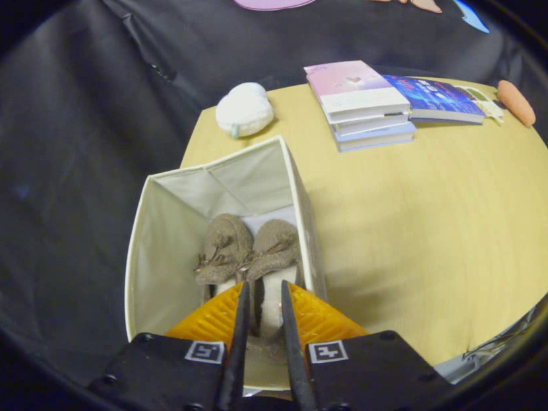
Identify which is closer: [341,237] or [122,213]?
[341,237]

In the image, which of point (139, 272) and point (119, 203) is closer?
point (139, 272)

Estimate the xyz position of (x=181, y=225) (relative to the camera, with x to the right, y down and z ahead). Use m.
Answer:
(-0.145, 0.036, 0.317)

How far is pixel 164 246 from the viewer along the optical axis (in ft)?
0.900

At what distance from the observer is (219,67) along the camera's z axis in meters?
0.595

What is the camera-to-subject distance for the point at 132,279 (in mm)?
205

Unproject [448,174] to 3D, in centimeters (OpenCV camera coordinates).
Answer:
(33.5, -6.9, 31.3)

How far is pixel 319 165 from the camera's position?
0.406 metres

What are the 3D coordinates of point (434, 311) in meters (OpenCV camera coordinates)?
(0.248, 0.186, 0.223)

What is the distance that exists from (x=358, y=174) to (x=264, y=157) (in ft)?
0.688

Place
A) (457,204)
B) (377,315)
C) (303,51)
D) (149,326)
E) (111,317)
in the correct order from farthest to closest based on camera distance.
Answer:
(303,51)
(111,317)
(457,204)
(377,315)
(149,326)

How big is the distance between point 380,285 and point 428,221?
148mm

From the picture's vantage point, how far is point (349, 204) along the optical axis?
0.354 m

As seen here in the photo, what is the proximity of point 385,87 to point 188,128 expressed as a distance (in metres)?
0.652

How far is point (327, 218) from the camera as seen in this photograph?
13.91 inches

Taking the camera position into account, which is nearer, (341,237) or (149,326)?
(149,326)

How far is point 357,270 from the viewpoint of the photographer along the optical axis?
0.298m

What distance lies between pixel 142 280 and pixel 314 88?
49.3 centimetres

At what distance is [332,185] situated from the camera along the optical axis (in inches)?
14.93

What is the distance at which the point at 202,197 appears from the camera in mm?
318

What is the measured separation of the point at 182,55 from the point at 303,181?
0.659 meters

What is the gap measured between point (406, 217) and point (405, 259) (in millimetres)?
81

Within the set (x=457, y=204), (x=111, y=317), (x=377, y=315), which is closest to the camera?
(x=377, y=315)
